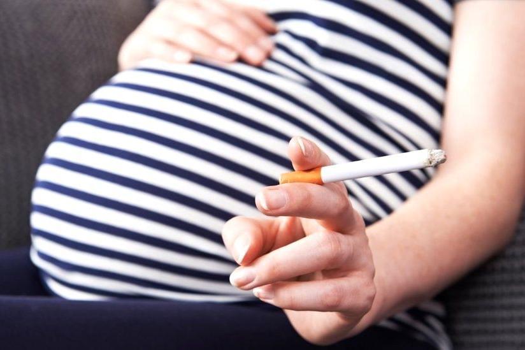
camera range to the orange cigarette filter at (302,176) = 51.7 centimeters
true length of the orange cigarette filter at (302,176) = 2.0 centimeters
